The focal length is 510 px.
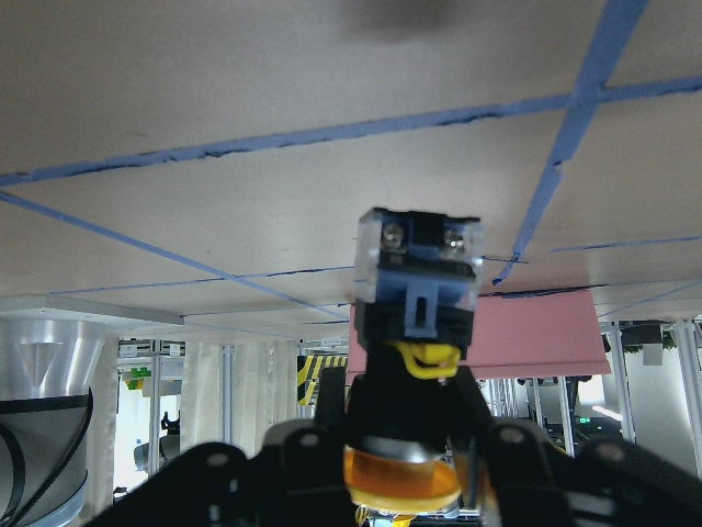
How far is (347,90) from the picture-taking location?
155mm

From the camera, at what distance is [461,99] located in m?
0.163

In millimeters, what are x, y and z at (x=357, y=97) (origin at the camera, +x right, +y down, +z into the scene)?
(-1, -51, 159)

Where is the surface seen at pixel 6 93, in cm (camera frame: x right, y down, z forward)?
(-10.3, -4.9, 14.9)

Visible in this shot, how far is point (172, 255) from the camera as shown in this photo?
351mm

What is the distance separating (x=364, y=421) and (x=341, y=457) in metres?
0.029

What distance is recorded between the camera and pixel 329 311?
72.0 centimetres

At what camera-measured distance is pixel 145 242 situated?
1.035ft

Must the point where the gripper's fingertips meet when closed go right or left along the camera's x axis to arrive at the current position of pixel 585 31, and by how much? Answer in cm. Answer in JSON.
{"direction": "right", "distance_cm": 4.6}

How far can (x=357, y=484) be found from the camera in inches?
5.21

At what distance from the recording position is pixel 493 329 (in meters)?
0.626

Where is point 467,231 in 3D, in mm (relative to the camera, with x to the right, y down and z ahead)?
(29, -8, 138)

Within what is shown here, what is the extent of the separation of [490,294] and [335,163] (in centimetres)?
45.8

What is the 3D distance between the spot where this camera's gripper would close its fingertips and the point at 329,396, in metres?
0.036

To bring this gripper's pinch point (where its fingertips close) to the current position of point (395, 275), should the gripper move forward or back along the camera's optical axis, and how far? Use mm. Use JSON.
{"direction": "back", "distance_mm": 26}

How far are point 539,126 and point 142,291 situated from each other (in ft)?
1.379

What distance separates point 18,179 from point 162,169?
0.198 feet

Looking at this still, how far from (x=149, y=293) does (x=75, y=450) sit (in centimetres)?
24.5

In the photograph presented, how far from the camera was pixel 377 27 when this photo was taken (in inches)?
5.00

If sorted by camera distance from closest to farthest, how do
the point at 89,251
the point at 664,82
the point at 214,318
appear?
the point at 664,82 < the point at 89,251 < the point at 214,318

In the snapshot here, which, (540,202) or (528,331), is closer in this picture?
(540,202)

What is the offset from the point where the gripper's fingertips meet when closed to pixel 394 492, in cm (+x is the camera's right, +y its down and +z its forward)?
(-0.3, 2.1, -2.8)

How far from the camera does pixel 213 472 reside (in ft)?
0.325

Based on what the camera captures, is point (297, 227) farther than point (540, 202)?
Yes

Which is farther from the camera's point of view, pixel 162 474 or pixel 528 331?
pixel 528 331

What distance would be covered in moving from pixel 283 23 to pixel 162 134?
0.075m

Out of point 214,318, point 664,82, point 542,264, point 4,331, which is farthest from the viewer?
point 214,318
